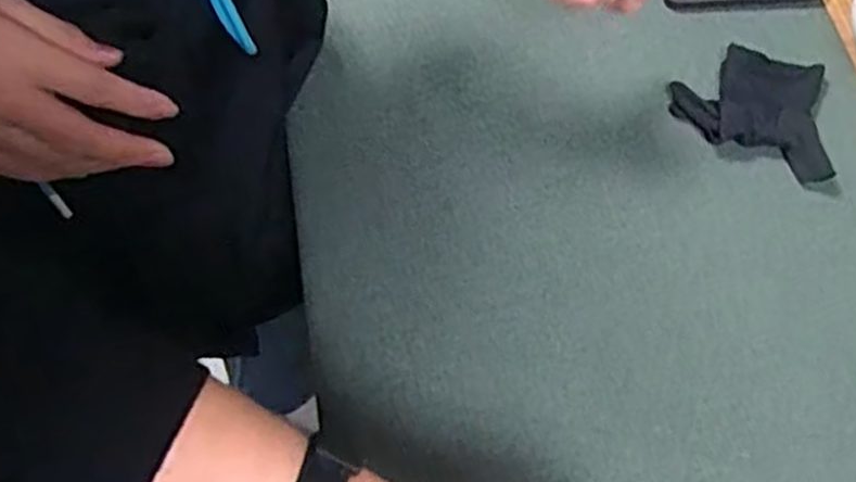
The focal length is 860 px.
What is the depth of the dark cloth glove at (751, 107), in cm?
72.2
